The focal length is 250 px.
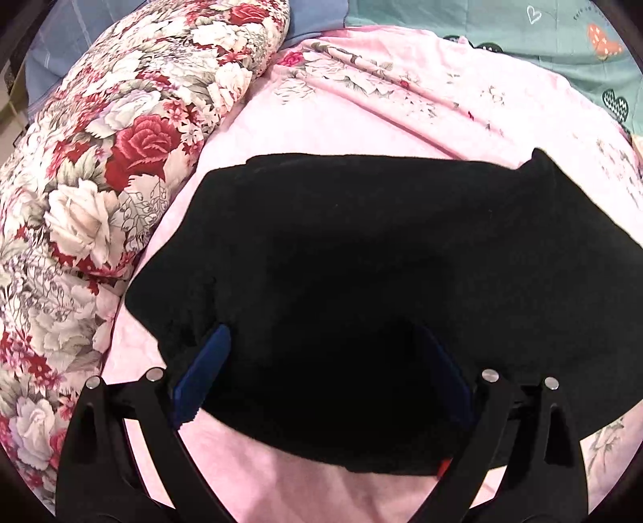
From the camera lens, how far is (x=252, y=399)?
0.110 m

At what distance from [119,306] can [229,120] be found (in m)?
0.239

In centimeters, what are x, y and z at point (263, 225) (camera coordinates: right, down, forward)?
(-3.5, -1.9, 14.7)

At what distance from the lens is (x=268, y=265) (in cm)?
14.0

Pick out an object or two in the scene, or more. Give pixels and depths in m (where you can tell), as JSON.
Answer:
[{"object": "rolled floral quilt", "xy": [101, 181]}, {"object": "pink floral bedsheet", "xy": [401, 113], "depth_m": 0.229}, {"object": "teal heart-print sheet", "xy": [562, 48]}]

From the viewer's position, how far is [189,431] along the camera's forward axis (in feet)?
0.354

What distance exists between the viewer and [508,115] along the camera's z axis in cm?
21.9

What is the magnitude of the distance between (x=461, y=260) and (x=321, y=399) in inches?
4.26

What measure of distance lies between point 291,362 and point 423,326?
0.067 metres

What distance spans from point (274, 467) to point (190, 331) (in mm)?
93

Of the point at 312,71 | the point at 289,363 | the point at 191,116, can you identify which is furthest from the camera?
the point at 312,71

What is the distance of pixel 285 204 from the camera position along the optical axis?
0.491ft

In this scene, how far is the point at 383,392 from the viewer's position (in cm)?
10.4

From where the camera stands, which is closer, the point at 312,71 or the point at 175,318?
the point at 175,318

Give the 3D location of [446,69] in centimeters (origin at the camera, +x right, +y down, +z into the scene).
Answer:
(19.0, -28.5, 26.0)

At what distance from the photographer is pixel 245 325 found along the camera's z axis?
0.127 metres

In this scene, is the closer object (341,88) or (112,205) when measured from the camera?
(112,205)

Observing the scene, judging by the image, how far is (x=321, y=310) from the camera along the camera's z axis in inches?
4.96
